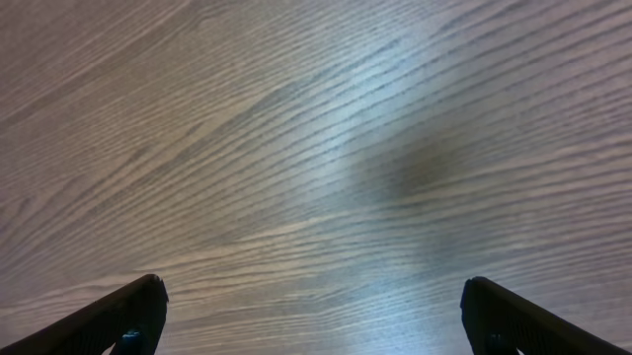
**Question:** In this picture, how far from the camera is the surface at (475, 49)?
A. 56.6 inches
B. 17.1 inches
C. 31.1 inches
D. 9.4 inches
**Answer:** D.

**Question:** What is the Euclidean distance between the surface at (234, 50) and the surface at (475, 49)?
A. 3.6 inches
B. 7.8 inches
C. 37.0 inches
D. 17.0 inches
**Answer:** B.

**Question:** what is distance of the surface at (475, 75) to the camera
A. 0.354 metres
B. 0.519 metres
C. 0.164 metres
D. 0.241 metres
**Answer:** D.

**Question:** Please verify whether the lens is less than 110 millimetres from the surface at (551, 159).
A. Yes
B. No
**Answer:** B.

